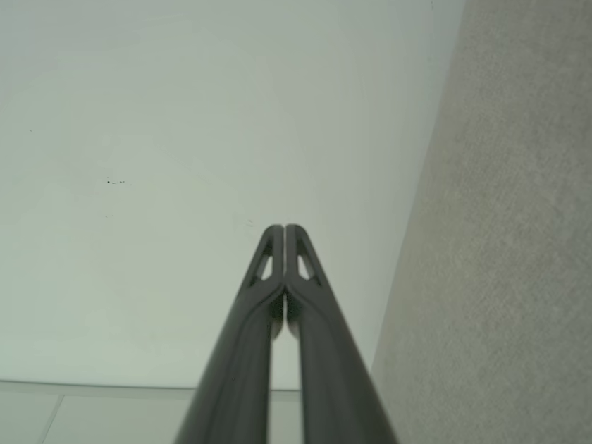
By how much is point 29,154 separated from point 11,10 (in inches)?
8.81

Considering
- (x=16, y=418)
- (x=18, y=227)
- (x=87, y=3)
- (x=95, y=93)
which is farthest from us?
(x=16, y=418)

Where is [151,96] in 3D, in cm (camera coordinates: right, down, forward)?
(-23.0, -20.0, 53.4)

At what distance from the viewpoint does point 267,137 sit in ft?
1.894

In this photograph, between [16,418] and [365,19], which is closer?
[365,19]

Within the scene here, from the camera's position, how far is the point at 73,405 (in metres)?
0.768

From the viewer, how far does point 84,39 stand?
482 mm

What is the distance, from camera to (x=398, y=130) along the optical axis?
580mm

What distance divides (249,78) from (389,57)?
0.700 feet

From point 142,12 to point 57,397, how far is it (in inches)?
33.42

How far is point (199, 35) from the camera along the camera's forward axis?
0.491 m

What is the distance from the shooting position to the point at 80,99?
1.726ft

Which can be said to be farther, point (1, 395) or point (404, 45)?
point (1, 395)

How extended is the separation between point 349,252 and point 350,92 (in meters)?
0.309

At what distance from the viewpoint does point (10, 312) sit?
72.8cm

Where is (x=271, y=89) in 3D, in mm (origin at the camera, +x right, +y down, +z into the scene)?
(-37, -209, 535)

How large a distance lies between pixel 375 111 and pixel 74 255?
0.622 meters

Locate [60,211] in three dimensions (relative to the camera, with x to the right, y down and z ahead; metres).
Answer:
(-0.441, -0.020, 0.621)

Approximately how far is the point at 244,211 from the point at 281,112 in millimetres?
200

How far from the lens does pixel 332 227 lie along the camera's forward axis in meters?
0.680

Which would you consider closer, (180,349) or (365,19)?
(365,19)

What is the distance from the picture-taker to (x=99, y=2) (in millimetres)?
459

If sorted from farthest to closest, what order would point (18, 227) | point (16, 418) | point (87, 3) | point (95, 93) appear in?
point (16, 418) → point (18, 227) → point (95, 93) → point (87, 3)
